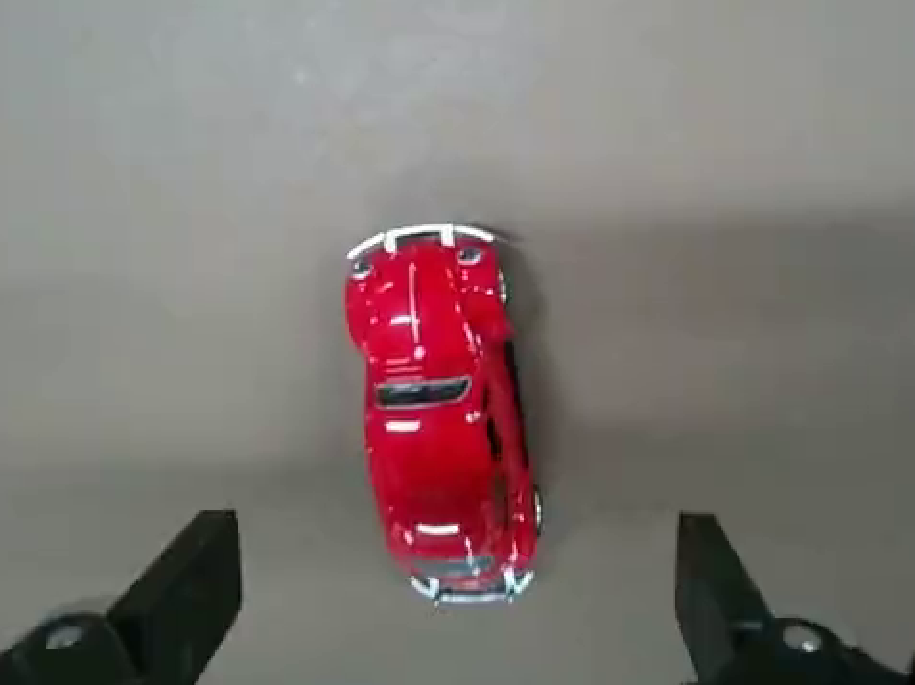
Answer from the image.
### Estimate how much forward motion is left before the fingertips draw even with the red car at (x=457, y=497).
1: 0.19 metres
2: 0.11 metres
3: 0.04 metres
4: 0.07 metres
3

